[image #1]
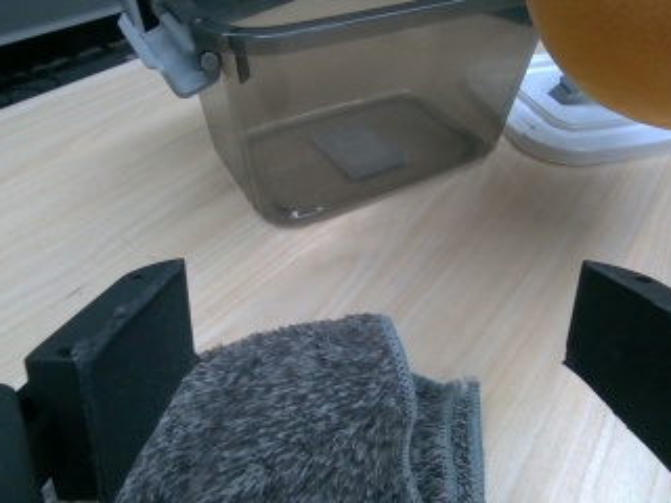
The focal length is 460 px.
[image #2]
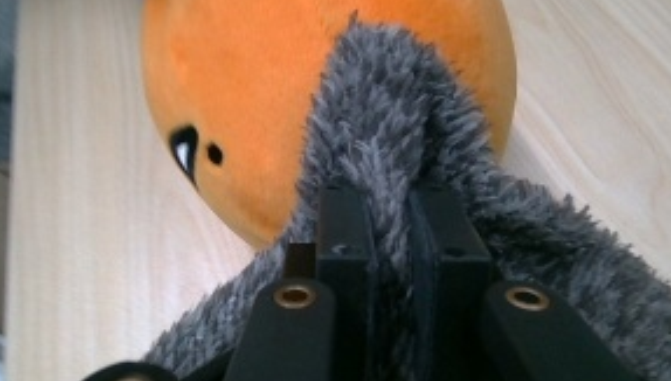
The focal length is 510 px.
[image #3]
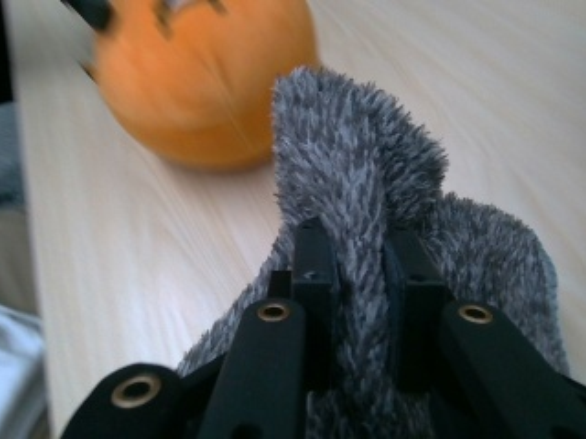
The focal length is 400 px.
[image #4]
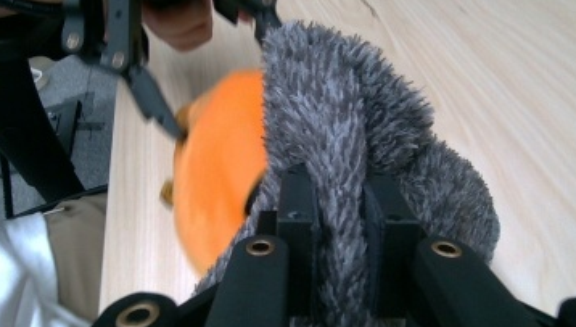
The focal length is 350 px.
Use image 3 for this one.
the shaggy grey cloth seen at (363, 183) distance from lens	93mm.
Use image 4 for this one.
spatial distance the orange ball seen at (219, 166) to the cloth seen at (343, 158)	66mm.
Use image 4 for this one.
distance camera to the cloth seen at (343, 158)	88mm.
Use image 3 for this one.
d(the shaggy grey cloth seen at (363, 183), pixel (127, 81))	152mm.
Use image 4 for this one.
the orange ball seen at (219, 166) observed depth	139mm.
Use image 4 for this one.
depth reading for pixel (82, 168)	1191mm.
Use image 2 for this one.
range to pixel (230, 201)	140mm.
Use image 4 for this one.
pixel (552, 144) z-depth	233mm.
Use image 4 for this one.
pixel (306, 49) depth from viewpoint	108mm.
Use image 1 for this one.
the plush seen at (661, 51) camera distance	135mm.
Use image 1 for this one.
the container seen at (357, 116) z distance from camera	256mm.
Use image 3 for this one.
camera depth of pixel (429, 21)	313mm.
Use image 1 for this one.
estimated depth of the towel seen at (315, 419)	149mm.
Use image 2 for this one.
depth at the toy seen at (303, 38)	115mm.
